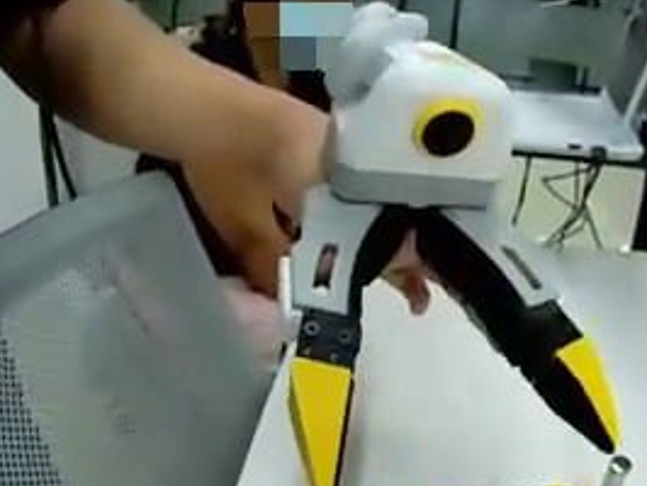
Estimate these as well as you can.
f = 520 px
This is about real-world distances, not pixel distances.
What is the distance between pixel (76, 207) and pixel (589, 331), measured point to point? Tell me briefly.
Answer:
Around 42.1 cm.
how far away is pixel (130, 285) from pixel (54, 251)
Tell me briefly.
Answer:
Close to 5.5 cm.
How far does pixel (130, 285) lie from the point of view of this shot? Tell me briefly.
Answer:
Somewhere near 29.5 cm.
